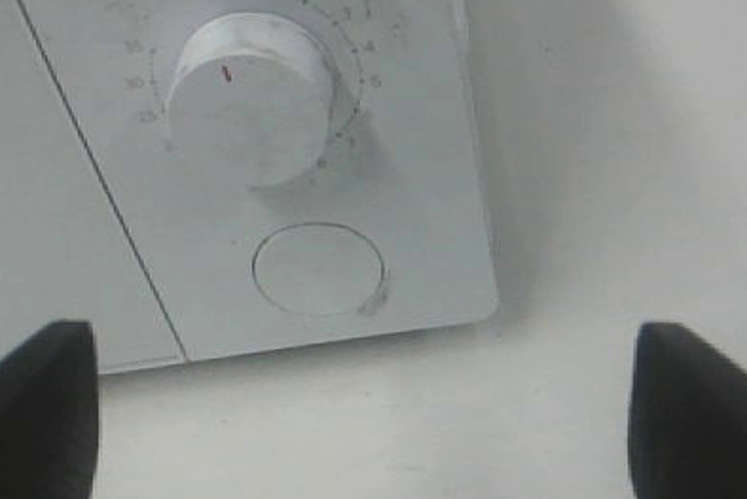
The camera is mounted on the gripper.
Q: Looking at the image, does the round button located at column 317, row 270 sit to the right of the end effector?
A: No
Q: How far to go forward till I'm level with the round button located at column 317, row 270, in cm? No need to be exact. Write numbers in words.
A: Thirteen centimetres
